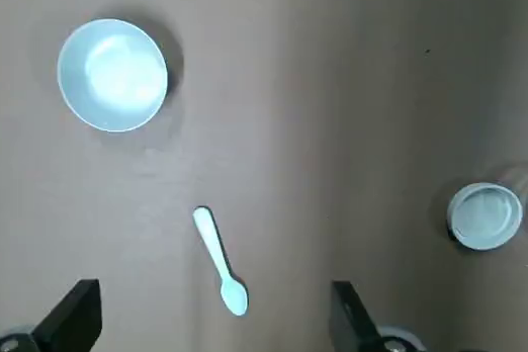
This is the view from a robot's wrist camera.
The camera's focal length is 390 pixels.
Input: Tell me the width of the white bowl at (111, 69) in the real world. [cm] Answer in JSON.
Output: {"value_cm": 11.8}
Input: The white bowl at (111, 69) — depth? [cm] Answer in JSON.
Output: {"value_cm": 45.7}
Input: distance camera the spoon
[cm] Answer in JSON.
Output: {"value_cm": 52.2}
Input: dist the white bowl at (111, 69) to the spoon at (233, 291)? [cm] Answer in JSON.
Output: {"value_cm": 32.1}
